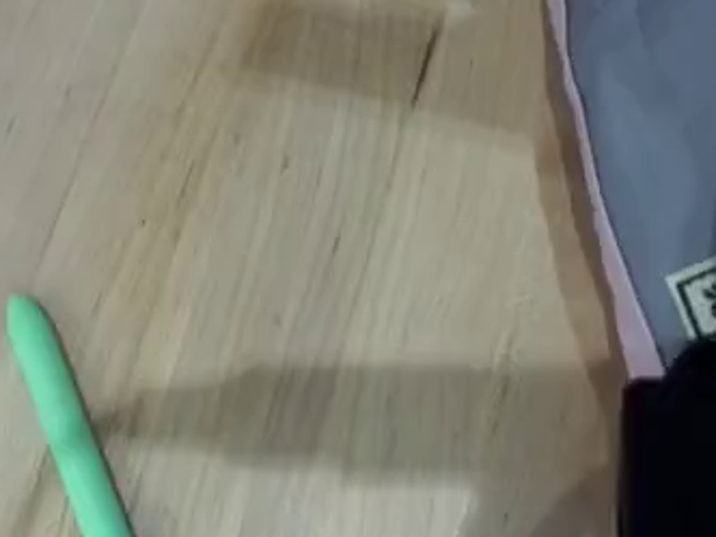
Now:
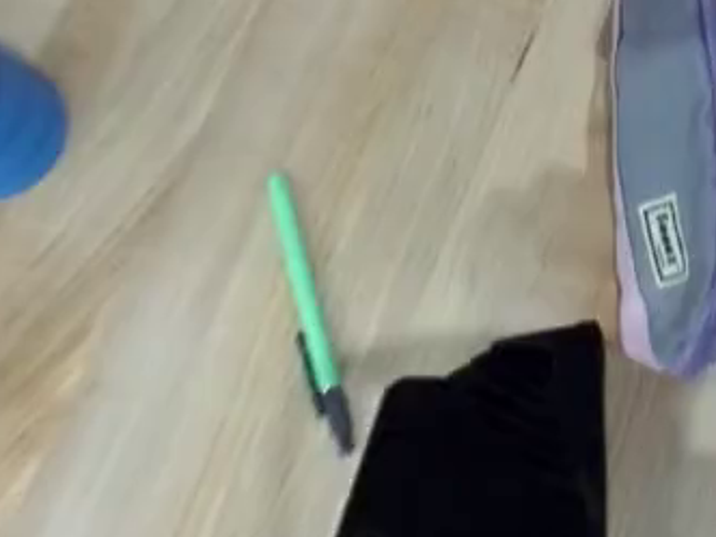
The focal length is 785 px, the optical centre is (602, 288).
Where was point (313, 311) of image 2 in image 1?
[114, 531]
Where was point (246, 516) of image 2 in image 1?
out of view
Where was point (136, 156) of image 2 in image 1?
out of view
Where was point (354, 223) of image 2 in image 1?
[176, 360]
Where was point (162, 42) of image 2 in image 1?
out of view
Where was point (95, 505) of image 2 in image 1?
out of view
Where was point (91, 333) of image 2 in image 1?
out of view
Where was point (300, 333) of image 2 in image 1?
out of view
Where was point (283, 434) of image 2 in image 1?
out of view
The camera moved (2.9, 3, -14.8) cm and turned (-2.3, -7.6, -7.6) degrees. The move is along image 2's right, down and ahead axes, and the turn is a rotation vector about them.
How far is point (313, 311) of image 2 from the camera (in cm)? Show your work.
Match in image 1: (114, 531)
Lens distortion: small
With the camera's turn undone = (114, 531) rotated by (2.3, 7.6, 7.6) degrees = (229, 427)
Parallax in y = 427 - 311 = 116 px
Pixels from centre = 427 - 288 = 139 px
Depth = (focal length * move down - pixels from centre * move ahead) / parallax = (785 * 3 - 139 * (-14.8)) / 116 = (2355 - (-2057.2)) / 116 = 4412.2 / 116 = 38.0 cm
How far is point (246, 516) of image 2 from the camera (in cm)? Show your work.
Match in image 1: out of view, so can't triangulate
Depth by eye ≈ 37.4 cm
